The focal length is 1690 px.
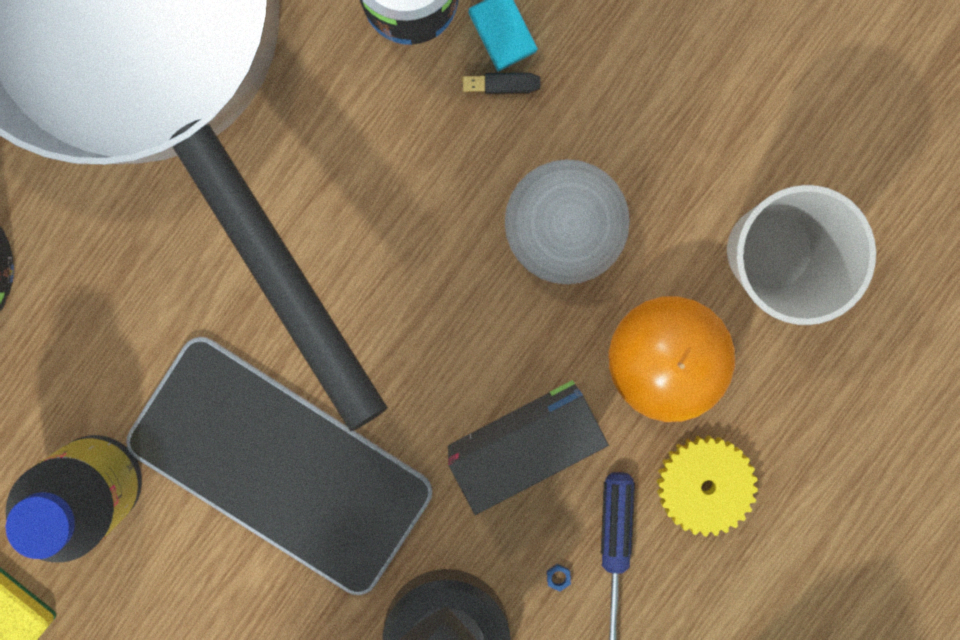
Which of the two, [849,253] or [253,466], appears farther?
[253,466]

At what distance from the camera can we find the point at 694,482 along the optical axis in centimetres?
93.7

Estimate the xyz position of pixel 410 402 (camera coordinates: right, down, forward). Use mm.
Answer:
(-39, 46, 943)

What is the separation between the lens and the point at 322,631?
951 mm

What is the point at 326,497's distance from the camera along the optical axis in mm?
938

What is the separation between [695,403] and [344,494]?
0.662 ft

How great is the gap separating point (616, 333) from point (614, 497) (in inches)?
3.72

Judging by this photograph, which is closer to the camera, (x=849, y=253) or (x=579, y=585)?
(x=849, y=253)

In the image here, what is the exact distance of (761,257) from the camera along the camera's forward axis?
93.8 cm

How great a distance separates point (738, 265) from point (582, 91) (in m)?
0.15

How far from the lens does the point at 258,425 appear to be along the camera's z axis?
934mm

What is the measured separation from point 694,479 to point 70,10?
42.9cm

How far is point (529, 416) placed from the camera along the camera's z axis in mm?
893

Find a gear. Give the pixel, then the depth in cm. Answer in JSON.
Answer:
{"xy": [722, 492], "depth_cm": 93.7}

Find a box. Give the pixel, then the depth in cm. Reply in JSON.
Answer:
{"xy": [525, 447], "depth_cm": 87.2}

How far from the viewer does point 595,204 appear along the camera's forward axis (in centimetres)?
87.5

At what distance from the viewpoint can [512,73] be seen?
0.92 metres

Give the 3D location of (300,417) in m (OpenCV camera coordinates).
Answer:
(-0.099, 0.054, 0.934)
